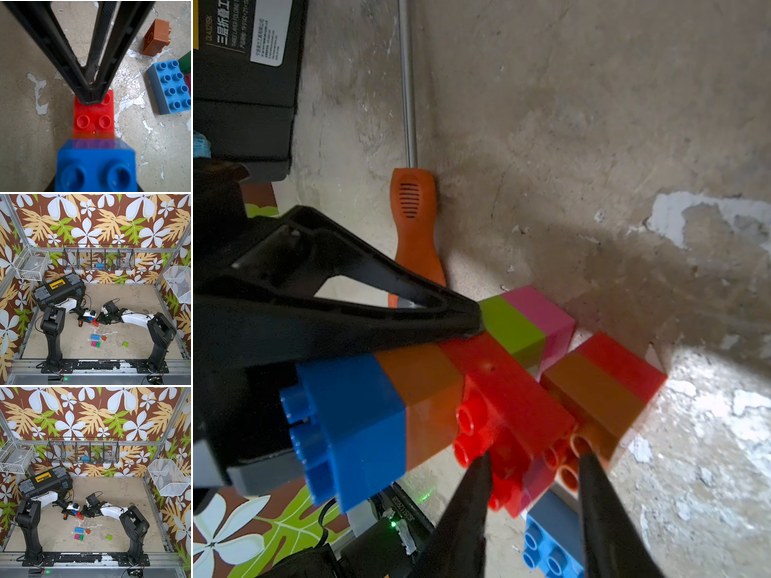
<question>Let me know the depth of the orange-handled screwdriver @ column 417, row 224. No need to be exact.</question>
<answer>19 centimeters.</answer>
<question>Let me know the depth of the spot at column 418, row 175. No need to be exact.</question>
<answer>18 centimeters.</answer>
<question>Let me know the depth of the spot at column 678, row 398. No need to be exact.</question>
<answer>11 centimeters.</answer>
<question>Let me know the depth of the spot at column 312, row 269. No need to be exact.</question>
<answer>13 centimeters.</answer>
<question>Let me know the depth of the spot at column 524, row 450. No need to be exact.</question>
<answer>9 centimeters.</answer>
<question>Let me know the depth of the spot at column 550, row 384. No need to be exact.</question>
<answer>11 centimeters.</answer>
<question>Which of the spot at column 749, row 185 or the spot at column 439, row 206 is the shorter distance from the camera?</question>
<answer>The spot at column 749, row 185.</answer>
<question>Give the 3D distance separating the spot at column 439, row 206 and the orange-handled screwdriver @ column 417, row 224. No need to be exact.</question>
<answer>2 centimeters.</answer>
